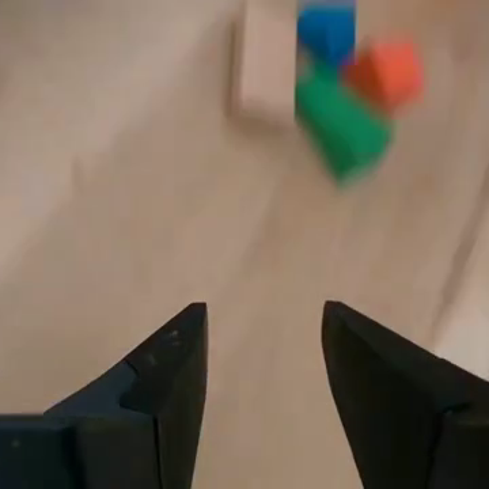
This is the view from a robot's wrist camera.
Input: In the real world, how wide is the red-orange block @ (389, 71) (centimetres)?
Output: About 3.6 centimetres across.
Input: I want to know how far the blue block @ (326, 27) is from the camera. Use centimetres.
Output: Around 22.6 centimetres.
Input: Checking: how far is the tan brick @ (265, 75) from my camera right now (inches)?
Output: 8.1 inches.
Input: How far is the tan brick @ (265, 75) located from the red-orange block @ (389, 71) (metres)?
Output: ~0.064 metres
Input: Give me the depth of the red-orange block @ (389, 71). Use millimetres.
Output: I'd say 217 millimetres.
